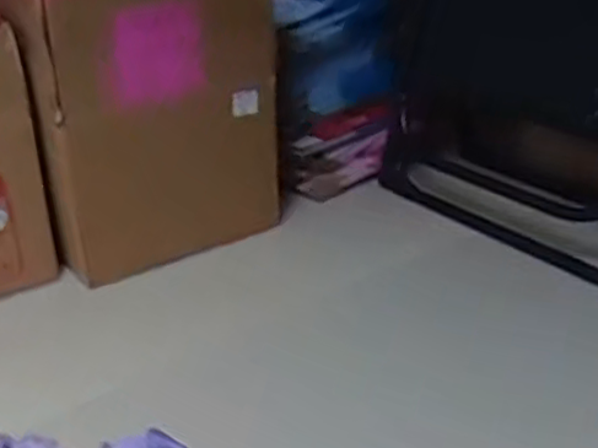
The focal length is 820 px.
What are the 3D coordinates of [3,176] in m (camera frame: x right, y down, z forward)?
(-0.477, -0.077, 1.289)

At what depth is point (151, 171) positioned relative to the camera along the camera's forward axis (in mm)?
1569

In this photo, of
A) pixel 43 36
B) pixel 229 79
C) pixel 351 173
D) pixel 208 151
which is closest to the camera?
pixel 43 36

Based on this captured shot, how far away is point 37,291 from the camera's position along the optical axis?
1.42 meters

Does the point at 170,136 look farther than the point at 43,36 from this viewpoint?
Yes

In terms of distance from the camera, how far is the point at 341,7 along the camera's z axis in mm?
1396

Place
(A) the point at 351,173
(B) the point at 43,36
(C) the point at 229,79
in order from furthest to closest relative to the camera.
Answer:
(A) the point at 351,173, (C) the point at 229,79, (B) the point at 43,36

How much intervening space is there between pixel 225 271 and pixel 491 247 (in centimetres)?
50.5

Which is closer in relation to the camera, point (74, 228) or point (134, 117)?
point (134, 117)

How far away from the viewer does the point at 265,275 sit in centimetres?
152.3

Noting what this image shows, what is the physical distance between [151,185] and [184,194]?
0.09m

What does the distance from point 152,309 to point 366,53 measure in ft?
2.24

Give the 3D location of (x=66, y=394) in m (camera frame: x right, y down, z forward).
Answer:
(-0.441, 0.325, 1.533)

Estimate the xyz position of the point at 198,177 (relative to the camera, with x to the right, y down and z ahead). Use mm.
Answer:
(-203, -94, 1633)

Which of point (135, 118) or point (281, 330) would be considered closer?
point (135, 118)

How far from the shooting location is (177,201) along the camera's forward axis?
167.8 centimetres

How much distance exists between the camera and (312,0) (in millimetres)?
1391

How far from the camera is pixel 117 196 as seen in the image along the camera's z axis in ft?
5.24

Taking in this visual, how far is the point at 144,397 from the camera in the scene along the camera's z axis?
160.7 centimetres

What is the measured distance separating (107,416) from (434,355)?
26.34 inches

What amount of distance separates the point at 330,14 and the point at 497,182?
0.48 m

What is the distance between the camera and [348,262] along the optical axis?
1.62 metres

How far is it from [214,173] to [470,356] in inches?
25.25
